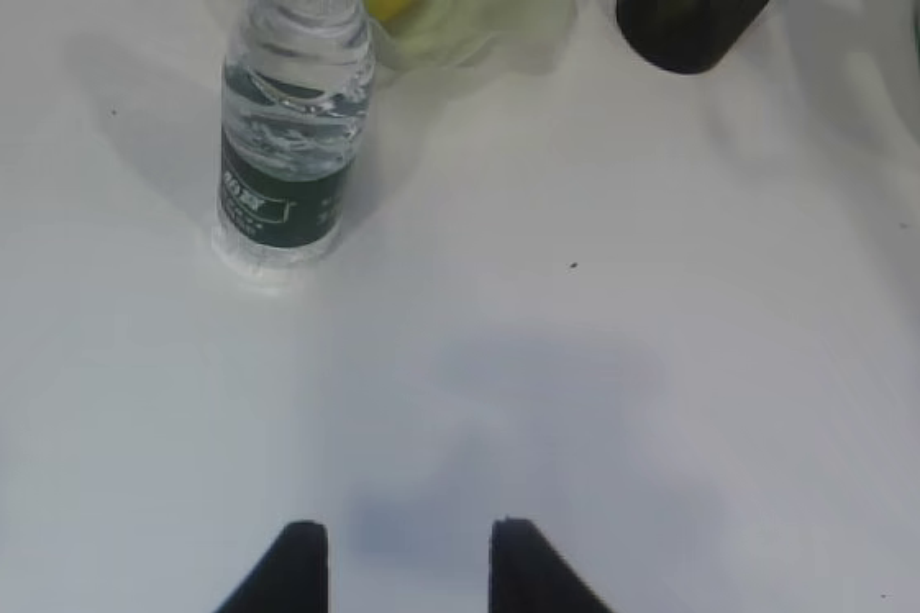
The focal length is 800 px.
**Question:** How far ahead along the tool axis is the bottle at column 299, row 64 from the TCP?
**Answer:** 7.9 in

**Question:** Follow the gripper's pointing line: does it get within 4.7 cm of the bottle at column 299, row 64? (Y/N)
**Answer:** N

